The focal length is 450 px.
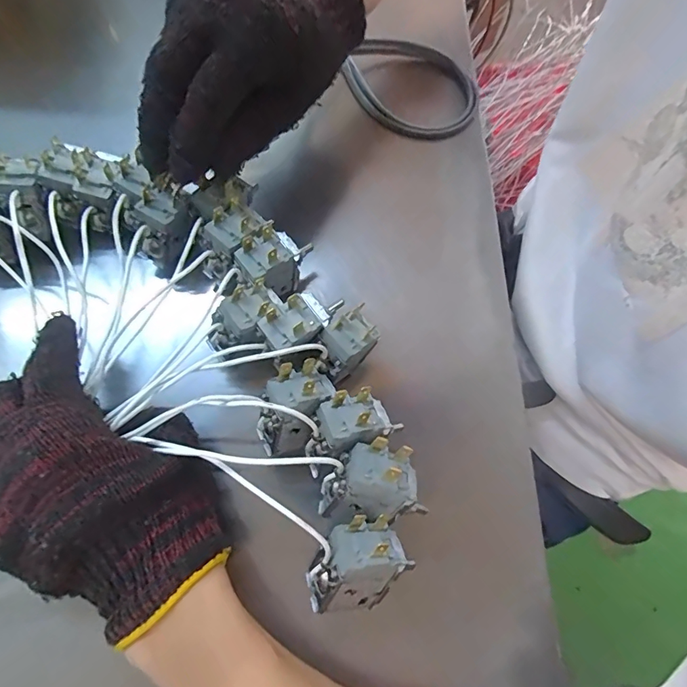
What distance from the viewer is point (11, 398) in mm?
222

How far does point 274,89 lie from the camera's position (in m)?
0.255

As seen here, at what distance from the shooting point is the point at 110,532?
20.5 cm

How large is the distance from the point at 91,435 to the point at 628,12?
1.190 feet

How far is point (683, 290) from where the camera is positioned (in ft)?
0.758

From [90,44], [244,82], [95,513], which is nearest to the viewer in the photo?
[95,513]

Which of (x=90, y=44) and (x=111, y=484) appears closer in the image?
(x=111, y=484)

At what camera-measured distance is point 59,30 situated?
46.3 cm

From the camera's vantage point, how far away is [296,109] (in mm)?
282

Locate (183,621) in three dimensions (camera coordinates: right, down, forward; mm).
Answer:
(-71, 123, 200)

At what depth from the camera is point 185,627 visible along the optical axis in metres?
0.200

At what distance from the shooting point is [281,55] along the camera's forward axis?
24.3 centimetres

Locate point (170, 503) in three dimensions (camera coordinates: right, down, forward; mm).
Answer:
(-84, 77, 219)

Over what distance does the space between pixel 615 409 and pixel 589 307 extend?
7.5 cm

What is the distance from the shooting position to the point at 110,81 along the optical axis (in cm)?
51.2

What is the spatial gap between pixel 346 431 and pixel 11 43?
0.502 metres

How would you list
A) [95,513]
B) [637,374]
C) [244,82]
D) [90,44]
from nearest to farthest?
[95,513] < [244,82] < [637,374] < [90,44]

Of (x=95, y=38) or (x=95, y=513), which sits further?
(x=95, y=38)

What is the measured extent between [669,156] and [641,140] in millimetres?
44

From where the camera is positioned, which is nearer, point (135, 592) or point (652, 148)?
point (135, 592)

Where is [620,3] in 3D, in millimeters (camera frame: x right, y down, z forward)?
(157, -193, 256)

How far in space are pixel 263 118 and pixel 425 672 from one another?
0.352 m

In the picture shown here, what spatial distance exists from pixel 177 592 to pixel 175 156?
220 millimetres
